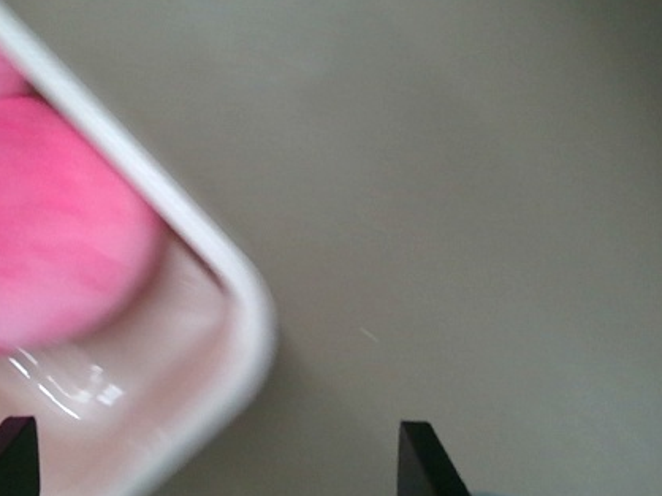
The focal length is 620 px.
Input: Camera-to-point (346, 360) range in cm? No need to be exact. Tell me briefly.
Output: In camera coordinates, point (346, 360) has a depth of 47 cm.
Input: Please report the distance between the lens and point (13, 268). Report lengths in cm. No need to be exact. Tell me briefly.
Output: Looking through the camera, point (13, 268) is about 32 cm away.
Input: How far does point (197, 171) lie from the point of view of this shot in cm? No need to be exact. Answer in a sentence.
Output: From where the picture was taken, point (197, 171) is about 45 cm away.
Input: Which sits in front relative to the camera, point (15, 179) or point (98, 24)? Answer in a sentence.
Output: Comparing point (15, 179) with point (98, 24), the nearer to the camera is point (15, 179).
Input: How far into the scene is point (390, 466), counting from the camera in cm? No need to be exact. Tell me briefly.
Output: Judging by eye, point (390, 466) is 48 cm from the camera.
Input: Along the viewing direction, how far away is point (62, 173) in cm? No need to be exact. Tell me briefly.
Output: Point (62, 173) sits 33 cm from the camera.
Input: Find the distance between point (13, 268) and point (197, 171). Report lengths in cm. No need to be exact. Tell me briefly.
Output: The 3D distance between point (13, 268) and point (197, 171) comes to 16 cm.
